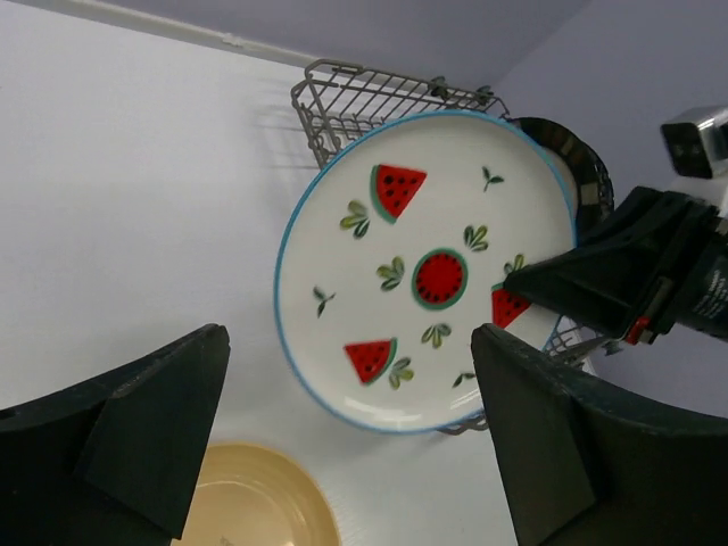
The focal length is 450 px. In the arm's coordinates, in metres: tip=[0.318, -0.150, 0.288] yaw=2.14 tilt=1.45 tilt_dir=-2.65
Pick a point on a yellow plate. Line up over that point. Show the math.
Yellow plate: pixel (256, 499)
Where the gripper would land: (172, 449)
Offset right in the image ≈ 0.075 m
Offset up in the image ≈ -0.033 m
Image right, in the arm's axes = (cos(yaw), sin(yaw)) = (cos(2.14), sin(2.14)) = (-0.539, 0.842)
Image up, in the arm's axes = (-sin(yaw), cos(yaw)) = (-0.842, -0.539)
Move = offset right × image right + offset up × image up = 0.075 × (-0.539, 0.842) + (-0.033) × (-0.842, -0.539) = (-0.013, 0.081) m
New position = tip + move = (0.318, -0.150) + (-0.013, 0.081) = (0.305, -0.069) m
Distance to move = √((-0.013)² + 0.081²) = 0.082 m
Lined up before moving (within 0.02 m)? 0.082 ≥ 0.02, so no
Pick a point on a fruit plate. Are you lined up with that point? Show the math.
Fruit plate: pixel (405, 238)
Where the gripper would land: (172, 449)
Offset right in the image ≈ 0.073 m
Offset up in the image ≈ 0.101 m
Image right, in the arm's axes = (cos(yaw), sin(yaw)) = (cos(2.14), sin(2.14)) = (-0.539, 0.842)
Image up, in the arm's axes = (-sin(yaw), cos(yaw)) = (-0.842, -0.539)
Move = offset right × image right + offset up × image up = 0.073 × (-0.539, 0.842) + 0.101 × (-0.842, -0.539) = (-0.124, 0.007) m
New position = tip + move = (0.318, -0.150) + (-0.124, 0.007) = (0.194, -0.143) m
Distance to move = √((-0.124)² + 0.007²) = 0.124 m
Lined up (within 0.02 m)? 0.124 ≥ 0.02, so no
